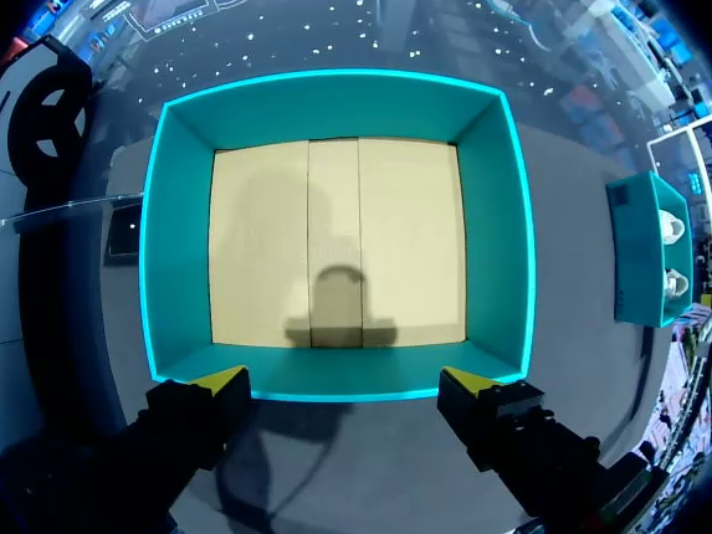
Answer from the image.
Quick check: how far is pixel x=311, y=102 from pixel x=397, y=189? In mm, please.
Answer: The distance is about 157 mm.
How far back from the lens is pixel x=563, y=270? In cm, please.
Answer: The depth is 34.9 cm.
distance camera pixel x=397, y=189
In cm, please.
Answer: It's about 33.5 cm away.
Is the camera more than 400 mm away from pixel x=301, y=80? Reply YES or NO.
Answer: NO
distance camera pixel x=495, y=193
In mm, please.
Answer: About 256 mm from the camera.
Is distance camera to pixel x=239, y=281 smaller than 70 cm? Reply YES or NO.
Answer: YES
